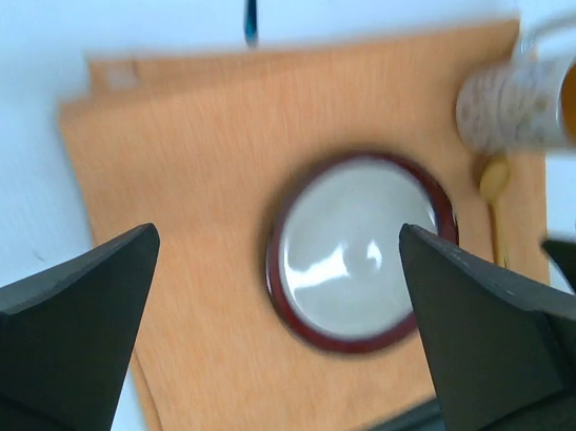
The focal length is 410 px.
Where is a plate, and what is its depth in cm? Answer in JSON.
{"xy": [336, 281], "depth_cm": 39.2}
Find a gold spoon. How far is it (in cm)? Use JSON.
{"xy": [495, 176], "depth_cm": 43.3}
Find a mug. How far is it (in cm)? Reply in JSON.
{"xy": [525, 102], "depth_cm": 33.7}
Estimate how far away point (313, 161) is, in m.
0.381
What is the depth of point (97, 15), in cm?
31.9
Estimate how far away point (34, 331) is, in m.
0.076
